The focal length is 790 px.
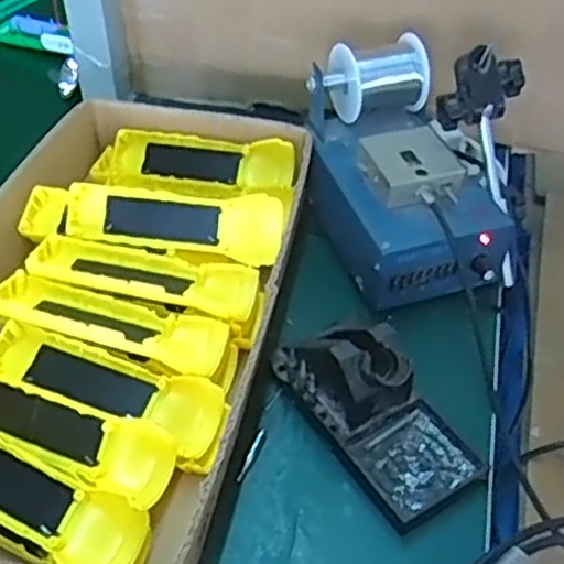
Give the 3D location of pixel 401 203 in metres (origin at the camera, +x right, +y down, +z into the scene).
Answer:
(0.093, -0.061, 0.614)

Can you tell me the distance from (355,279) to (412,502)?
203mm

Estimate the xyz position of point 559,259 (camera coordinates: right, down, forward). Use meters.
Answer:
(0.314, -0.026, 0.894)

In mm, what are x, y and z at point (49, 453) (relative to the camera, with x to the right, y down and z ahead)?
(-147, 108, 496)

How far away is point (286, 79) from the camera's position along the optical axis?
0.821 m

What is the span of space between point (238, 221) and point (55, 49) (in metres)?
0.474

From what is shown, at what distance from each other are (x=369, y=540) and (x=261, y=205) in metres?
0.249

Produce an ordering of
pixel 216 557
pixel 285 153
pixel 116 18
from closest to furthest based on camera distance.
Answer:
pixel 216 557, pixel 285 153, pixel 116 18

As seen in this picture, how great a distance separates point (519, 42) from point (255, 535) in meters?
0.507

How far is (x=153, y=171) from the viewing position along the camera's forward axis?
725 millimetres

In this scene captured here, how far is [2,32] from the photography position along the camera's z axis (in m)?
0.971

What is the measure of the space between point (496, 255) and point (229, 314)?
0.728 feet

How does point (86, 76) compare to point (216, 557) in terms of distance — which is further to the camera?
point (86, 76)

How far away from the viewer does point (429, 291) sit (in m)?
0.620

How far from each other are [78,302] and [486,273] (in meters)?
0.308

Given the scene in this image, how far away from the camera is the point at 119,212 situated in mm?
616

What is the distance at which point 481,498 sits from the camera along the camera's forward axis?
51.8cm

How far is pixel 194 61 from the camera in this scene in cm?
83.1

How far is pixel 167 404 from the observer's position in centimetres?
51.4

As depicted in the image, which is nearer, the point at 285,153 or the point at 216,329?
the point at 216,329

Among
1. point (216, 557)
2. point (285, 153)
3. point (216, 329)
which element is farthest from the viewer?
point (285, 153)

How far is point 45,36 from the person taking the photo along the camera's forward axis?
93.7 cm
